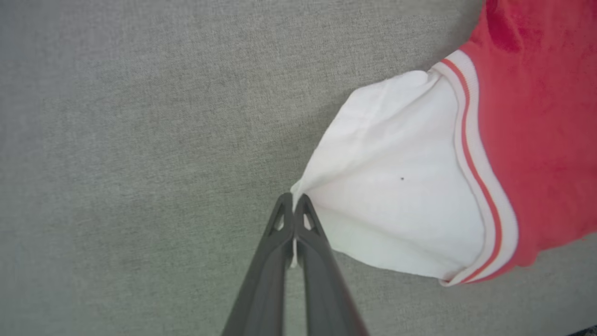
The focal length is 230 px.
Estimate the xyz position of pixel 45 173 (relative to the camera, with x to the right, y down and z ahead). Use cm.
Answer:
(-16.9, 0.9, 14.6)

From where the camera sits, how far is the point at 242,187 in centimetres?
14.1

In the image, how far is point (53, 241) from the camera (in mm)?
142

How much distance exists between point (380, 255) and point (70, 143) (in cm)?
21.5

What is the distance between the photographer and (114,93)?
150 millimetres

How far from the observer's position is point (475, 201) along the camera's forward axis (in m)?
0.138

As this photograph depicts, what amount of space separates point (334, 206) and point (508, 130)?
0.402 feet

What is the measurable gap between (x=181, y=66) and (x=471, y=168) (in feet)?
0.645

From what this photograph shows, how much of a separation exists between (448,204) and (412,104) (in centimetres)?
6.4

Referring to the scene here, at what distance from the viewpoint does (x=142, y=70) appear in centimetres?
15.1

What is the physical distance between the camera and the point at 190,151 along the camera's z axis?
0.470 ft

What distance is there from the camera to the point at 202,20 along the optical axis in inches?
6.06

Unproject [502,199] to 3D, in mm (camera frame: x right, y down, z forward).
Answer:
(129, 25, 139)

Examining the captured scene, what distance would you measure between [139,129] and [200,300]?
0.378ft

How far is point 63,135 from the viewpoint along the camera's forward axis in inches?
5.85

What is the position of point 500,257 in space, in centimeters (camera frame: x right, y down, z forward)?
(12.7, 6.1, 13.7)

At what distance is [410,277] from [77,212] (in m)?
0.218

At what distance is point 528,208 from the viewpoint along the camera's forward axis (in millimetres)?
138
